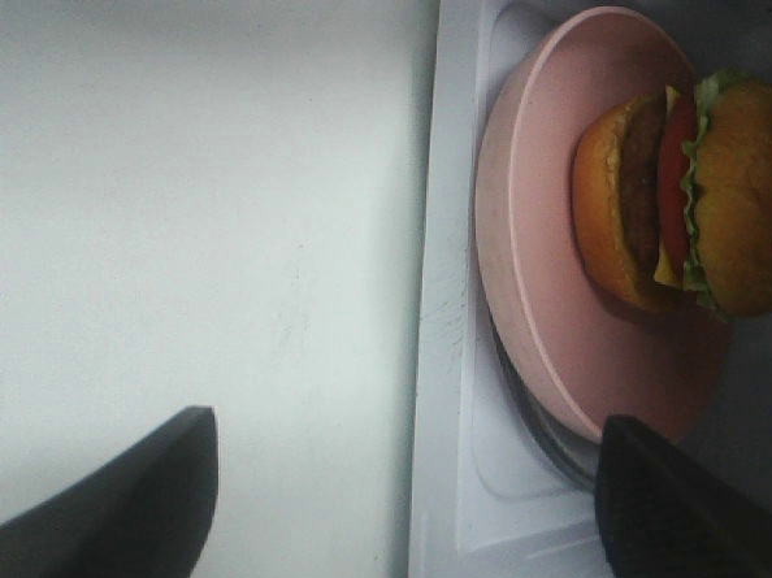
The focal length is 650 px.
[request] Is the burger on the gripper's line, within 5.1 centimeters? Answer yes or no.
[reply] No.
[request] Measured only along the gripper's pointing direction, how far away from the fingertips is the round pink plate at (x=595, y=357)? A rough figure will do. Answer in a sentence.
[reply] Projected onto the approach axis, the distance from the fingertips to the round pink plate comes to 18 centimeters.
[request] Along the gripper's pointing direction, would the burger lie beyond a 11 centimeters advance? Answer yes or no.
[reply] Yes.
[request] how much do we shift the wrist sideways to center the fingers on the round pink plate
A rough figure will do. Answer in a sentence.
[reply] The lateral move that lines the hand up with the round pink plate is 9 centimeters to the right.
